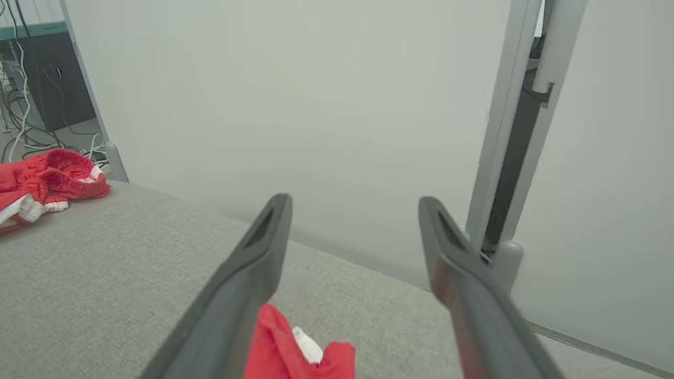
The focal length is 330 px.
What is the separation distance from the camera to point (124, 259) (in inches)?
13.16

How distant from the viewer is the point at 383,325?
0.852ft

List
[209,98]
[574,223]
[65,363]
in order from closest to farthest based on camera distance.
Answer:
[65,363]
[574,223]
[209,98]

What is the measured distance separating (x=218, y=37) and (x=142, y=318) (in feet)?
1.77

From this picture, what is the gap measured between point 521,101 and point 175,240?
470 mm

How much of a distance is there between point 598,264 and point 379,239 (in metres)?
0.36

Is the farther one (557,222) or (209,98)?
(209,98)

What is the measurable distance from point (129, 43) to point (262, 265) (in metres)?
0.89

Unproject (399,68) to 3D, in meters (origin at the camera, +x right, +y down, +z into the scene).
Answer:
(0.093, -0.181, 0.484)

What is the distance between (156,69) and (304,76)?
0.40 m

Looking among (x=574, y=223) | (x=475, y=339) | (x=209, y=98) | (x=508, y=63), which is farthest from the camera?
(x=209, y=98)

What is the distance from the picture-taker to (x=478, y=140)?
0.47 metres

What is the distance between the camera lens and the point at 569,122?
1.343 ft

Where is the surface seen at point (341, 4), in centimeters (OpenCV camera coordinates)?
(0.7, -27.7, 48.7)

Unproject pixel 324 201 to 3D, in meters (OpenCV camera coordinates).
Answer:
(-0.026, 0.025, 0.680)

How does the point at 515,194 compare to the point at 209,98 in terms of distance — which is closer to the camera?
the point at 515,194

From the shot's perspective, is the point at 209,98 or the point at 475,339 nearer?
the point at 475,339

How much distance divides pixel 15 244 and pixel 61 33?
1.80 meters

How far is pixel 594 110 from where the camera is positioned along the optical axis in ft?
1.27

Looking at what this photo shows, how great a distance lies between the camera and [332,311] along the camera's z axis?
0.27m

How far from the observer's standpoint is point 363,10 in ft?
1.55

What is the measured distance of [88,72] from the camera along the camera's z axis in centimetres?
90.0

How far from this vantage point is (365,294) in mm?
293
